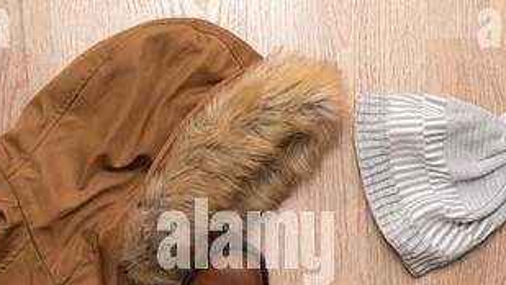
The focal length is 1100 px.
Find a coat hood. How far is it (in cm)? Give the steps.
Position in the image: (162, 141)
Endpoints: (18, 197), (339, 76)
Size in pixels = sqrt((339 - 18)**2 + (197 - 76)**2) = 343 px
True size ~ 42.1 cm
Distance from the camera = focal length * true size / size in pixels = 1100 * 42.1 / 343 = 135.0 cm
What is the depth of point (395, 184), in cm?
138.1
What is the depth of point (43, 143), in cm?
134.5
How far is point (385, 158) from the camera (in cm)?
138.1
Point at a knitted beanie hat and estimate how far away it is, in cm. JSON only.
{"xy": [449, 169], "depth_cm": 137.0}
